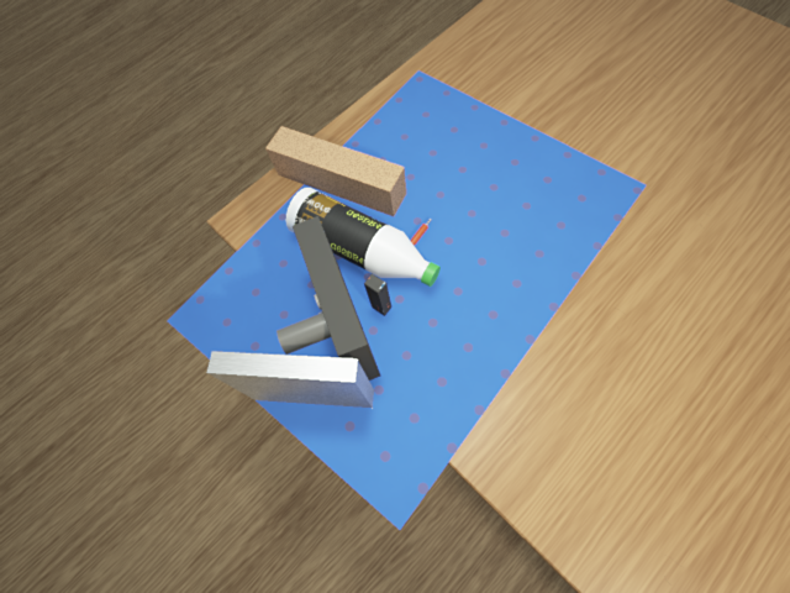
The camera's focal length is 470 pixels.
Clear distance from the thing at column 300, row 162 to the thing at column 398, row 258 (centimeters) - 2.5 centimetres
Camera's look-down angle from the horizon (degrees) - 66°
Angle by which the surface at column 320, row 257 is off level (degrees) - 0°
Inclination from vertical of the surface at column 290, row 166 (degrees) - 0°
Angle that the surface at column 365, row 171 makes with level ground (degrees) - 0°
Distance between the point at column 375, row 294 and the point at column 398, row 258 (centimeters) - 6.1 centimetres
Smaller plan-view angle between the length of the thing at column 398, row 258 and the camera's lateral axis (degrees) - 31°
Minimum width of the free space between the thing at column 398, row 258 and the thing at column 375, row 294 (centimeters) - 1.9 centimetres
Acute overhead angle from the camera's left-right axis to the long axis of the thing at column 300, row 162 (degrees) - 26°
